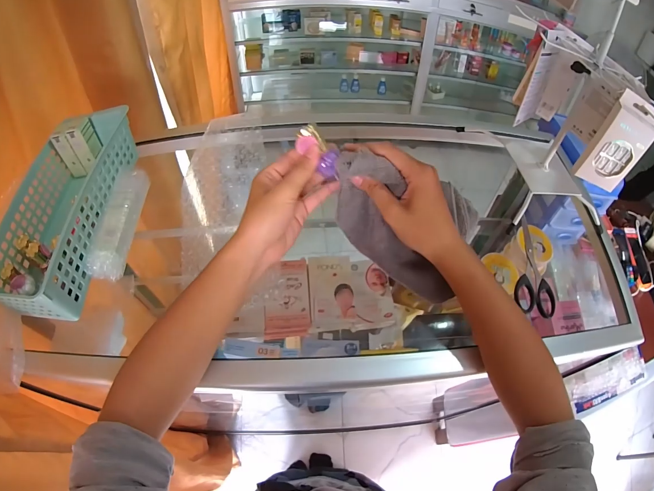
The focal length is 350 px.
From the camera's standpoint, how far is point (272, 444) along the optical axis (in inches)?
44.69

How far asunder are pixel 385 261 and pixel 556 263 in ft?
1.523

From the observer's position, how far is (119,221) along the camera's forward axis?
13.89 inches

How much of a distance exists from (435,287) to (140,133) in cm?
64.4

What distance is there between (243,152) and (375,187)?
22.1 cm

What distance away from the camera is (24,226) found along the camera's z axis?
328 mm

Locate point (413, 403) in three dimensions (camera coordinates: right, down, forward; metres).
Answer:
(0.348, 0.594, 1.220)

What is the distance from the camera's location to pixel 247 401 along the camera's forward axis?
1.232 meters

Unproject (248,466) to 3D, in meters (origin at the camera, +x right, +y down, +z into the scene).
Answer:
(-0.276, 0.808, 1.073)

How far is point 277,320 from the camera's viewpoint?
1.715 feet

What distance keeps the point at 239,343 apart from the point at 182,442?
814 millimetres

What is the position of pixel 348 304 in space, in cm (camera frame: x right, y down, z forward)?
(3.5, 9.3, 54.5)

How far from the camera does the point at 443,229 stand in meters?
0.299

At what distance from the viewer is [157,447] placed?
0.739 feet

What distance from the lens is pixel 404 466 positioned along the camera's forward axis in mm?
1079

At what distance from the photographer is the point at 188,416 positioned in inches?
38.75

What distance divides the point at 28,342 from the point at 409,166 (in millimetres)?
697
